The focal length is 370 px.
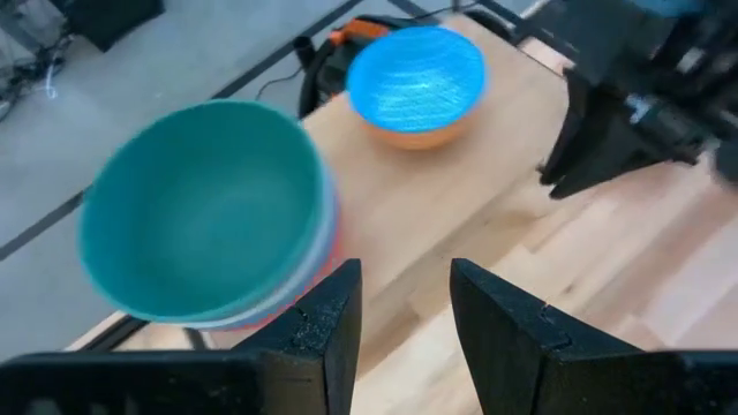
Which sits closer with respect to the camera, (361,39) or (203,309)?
(203,309)

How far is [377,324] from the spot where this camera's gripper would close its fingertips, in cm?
35.7

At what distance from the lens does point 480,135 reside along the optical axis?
0.358 metres

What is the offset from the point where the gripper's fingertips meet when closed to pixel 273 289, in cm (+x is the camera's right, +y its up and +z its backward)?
(-6.7, -2.7, -10.7)

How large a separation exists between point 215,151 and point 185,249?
7.4cm

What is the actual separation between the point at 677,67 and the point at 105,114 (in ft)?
7.572

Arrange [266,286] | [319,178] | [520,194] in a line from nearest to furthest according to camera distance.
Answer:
[266,286], [319,178], [520,194]

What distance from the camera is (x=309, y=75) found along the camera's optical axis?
112.5 cm

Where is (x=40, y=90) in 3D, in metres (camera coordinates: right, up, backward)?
(-1.842, 0.671, -2.054)

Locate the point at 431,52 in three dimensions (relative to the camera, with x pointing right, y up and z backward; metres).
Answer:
(0.050, 0.132, -0.310)

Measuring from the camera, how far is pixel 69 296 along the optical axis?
147.8cm

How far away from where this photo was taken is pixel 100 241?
0.222m

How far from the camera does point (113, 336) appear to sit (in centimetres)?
47.7

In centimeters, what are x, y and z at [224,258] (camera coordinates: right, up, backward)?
(-10.6, -3.4, -26.7)

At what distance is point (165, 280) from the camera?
0.240m

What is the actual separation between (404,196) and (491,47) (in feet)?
0.645

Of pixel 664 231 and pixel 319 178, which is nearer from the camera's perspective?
pixel 319 178

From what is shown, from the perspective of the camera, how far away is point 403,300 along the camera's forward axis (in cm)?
45.5

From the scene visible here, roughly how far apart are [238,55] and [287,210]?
190.5 centimetres

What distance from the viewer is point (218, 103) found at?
254 millimetres

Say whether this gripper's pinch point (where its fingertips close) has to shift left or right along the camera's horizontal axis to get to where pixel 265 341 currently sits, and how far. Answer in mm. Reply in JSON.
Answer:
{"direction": "left", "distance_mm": 28}

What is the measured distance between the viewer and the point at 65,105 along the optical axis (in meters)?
1.960

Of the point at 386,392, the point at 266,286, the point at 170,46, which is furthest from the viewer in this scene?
the point at 170,46

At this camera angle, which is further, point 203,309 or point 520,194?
point 520,194

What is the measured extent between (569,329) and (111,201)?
0.263m

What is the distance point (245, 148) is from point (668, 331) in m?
0.459

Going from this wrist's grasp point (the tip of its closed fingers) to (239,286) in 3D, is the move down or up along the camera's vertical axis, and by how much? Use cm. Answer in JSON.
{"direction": "down", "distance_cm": 3.2}
